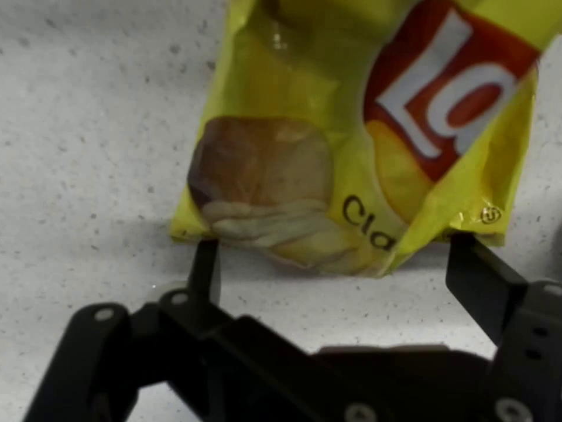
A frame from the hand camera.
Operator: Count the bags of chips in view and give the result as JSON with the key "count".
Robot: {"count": 1}
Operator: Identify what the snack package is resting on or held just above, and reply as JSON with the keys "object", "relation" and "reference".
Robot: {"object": "chip bag", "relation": "on or just above", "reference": "speckled white surface"}
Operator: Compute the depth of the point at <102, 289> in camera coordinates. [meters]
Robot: ~0.182 meters.
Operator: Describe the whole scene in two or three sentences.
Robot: A yellow Lay's chip bag, with a red logo and a picture of potatoes and chips, is at the top of the view over a pale, speckled surface. The black fingers of a gripper reach in from the bottom, with their tips at the bag's lower edge.
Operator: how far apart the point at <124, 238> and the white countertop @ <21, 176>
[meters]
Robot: ~0.043 meters.
